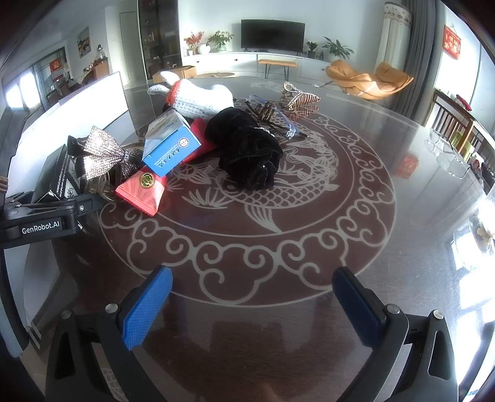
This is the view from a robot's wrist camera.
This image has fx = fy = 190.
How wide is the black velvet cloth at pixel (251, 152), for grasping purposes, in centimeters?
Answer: 4.7 centimeters
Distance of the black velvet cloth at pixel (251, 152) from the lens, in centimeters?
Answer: 14.4 centimeters
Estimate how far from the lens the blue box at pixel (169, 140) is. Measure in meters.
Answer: 0.118 meters
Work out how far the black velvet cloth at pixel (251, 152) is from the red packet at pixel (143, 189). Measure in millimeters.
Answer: 95 millimeters
